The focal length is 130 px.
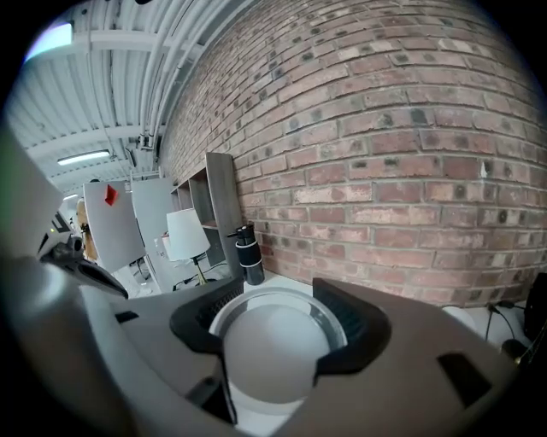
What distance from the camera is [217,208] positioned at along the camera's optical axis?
0.520 metres

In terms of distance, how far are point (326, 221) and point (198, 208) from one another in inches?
26.50

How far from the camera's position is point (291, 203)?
43.6 cm

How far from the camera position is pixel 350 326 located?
0.066 m

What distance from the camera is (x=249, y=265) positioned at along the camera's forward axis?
48.1cm

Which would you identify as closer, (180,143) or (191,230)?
(191,230)

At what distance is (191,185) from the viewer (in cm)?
63.5

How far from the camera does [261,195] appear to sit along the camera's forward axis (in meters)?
0.513

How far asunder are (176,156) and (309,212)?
1706 mm

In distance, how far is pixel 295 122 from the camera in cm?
34.8

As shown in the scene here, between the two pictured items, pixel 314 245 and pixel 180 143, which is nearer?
pixel 314 245

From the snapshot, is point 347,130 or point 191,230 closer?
point 347,130

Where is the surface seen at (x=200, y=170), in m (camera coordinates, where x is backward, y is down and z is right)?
(-0.522, -0.215, -0.346)

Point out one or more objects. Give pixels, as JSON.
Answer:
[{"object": "grey-edged white dish", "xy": [278, 352]}]

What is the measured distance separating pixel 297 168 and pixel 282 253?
1.088 feet

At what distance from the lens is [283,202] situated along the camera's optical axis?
45.6 cm

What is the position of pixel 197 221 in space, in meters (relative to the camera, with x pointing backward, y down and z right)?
(-0.458, 0.016, -0.309)

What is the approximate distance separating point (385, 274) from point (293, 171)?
42.1 cm
